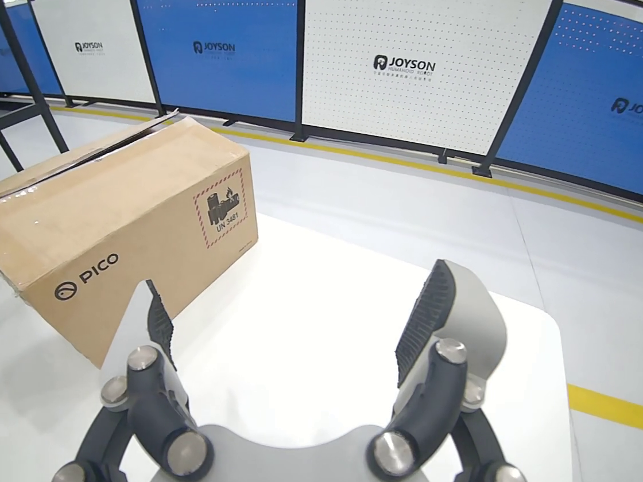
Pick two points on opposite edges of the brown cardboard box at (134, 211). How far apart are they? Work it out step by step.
Actual span ≈ 28.7 cm
Edges: (15, 291), (237, 144)
Apparent span = √((237 − 15)² + (291 − 144)²) = 266 px
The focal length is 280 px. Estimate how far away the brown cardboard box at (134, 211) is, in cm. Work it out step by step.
Depth = focal length × actual span / apparent span = 280 × 28.7 / 266 = 30.2 cm
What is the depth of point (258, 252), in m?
0.48
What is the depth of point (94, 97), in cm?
271.0
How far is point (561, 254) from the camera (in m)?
1.39
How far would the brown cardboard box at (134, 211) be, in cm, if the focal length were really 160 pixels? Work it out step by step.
Depth = focal length × actual span / apparent span = 160 × 28.7 / 266 = 17.3 cm
